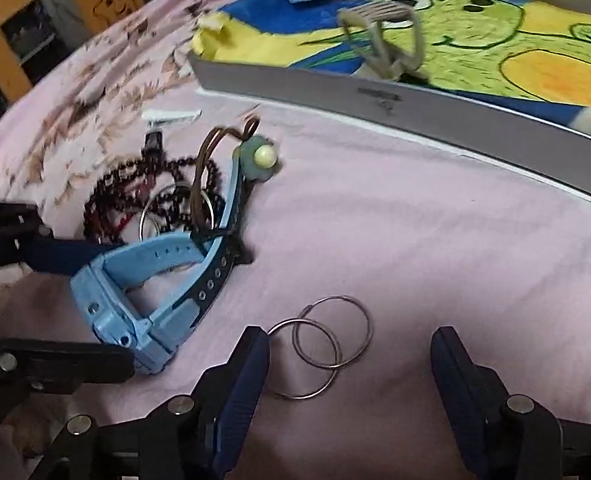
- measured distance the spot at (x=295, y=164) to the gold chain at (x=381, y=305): can't see any gold chain
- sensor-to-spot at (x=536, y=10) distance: 21.1 centimetres
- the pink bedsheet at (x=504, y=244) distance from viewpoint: 11.9 centimetres
